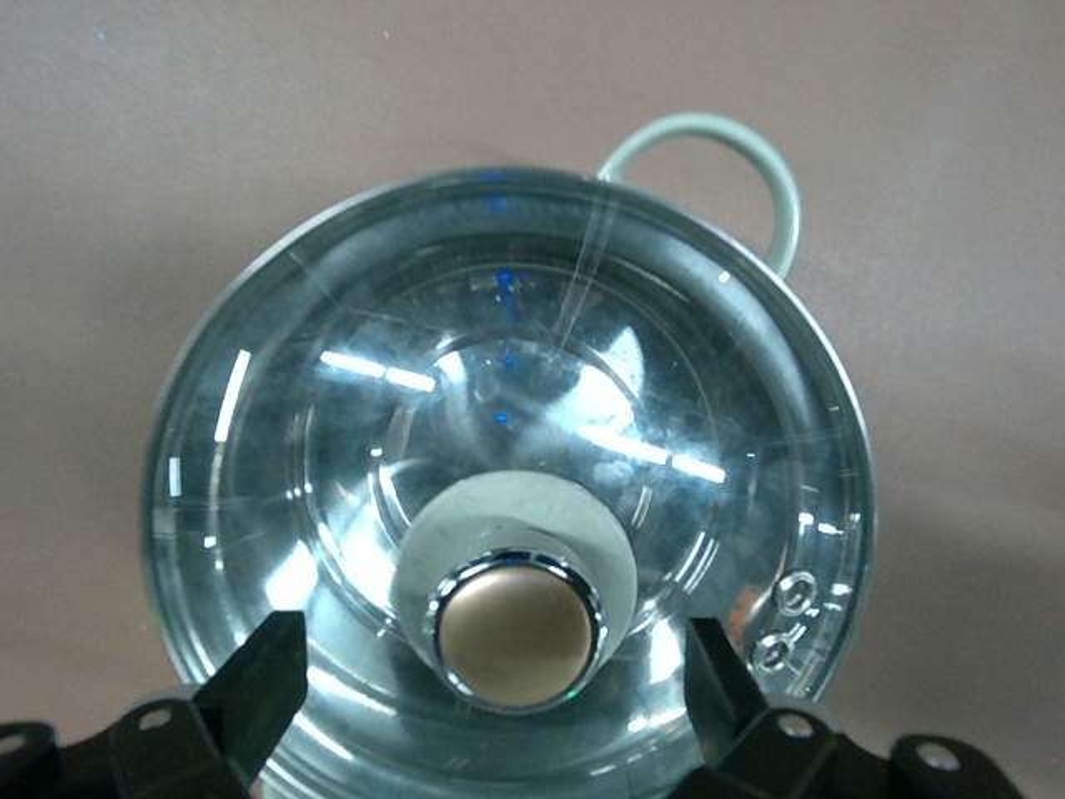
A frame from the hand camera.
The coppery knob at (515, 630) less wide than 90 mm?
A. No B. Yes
B
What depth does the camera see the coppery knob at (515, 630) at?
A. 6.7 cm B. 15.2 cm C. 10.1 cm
B
